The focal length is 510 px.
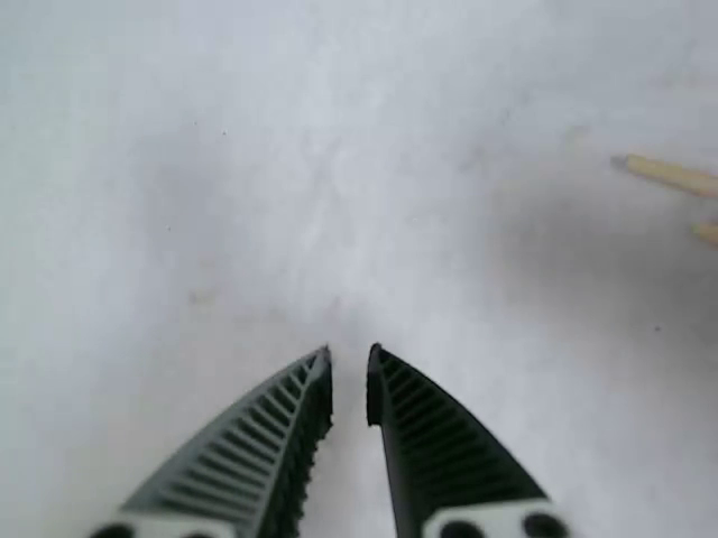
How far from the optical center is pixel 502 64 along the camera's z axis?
0.167 m

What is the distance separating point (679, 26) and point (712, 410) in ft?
0.375

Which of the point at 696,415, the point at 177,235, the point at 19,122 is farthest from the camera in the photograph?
the point at 19,122

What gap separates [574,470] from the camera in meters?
0.135

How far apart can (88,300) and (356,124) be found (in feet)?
0.379

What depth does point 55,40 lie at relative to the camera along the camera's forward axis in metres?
0.221

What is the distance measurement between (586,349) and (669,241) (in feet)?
0.125

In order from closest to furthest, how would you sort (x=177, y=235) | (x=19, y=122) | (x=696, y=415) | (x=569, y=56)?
1. (x=696, y=415)
2. (x=569, y=56)
3. (x=177, y=235)
4. (x=19, y=122)

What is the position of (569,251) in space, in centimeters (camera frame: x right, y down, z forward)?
(6.2, -0.5, 14.8)

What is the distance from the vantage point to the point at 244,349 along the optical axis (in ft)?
0.544

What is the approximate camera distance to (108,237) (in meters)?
0.189

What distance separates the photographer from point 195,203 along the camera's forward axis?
184 millimetres

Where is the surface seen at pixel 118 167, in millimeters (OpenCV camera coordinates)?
(-92, -39, 196)

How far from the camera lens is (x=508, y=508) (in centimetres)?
7.8

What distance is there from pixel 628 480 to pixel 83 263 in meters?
0.190

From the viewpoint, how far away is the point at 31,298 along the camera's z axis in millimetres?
191

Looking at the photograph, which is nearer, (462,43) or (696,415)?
(696,415)

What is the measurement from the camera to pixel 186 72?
0.653 feet

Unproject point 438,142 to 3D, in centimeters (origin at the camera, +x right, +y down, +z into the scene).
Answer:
(2.6, -4.1, 16.6)

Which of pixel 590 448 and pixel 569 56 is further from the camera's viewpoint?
pixel 569 56

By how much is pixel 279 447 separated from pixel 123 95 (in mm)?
169

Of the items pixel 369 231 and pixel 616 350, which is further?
pixel 369 231

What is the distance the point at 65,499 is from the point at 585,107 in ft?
0.688
